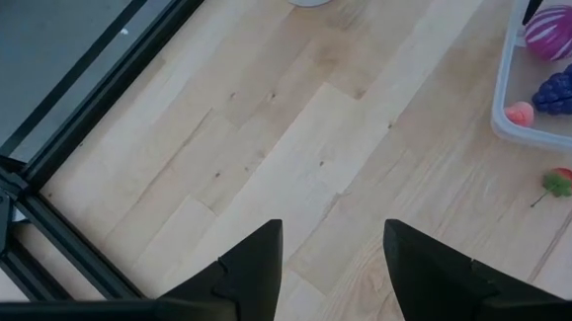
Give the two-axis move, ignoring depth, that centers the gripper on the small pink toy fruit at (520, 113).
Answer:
19.4 cm right, 1.2 cm up
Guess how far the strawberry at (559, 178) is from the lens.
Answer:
29.5 cm
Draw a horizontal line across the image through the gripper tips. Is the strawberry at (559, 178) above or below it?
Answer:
Above
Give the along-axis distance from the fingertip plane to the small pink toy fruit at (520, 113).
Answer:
21.2 cm
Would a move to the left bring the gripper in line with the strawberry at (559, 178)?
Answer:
No
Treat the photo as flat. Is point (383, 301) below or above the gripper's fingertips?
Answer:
Below
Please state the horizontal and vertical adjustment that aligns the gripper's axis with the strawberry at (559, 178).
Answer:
22.5 cm right, 4.3 cm down
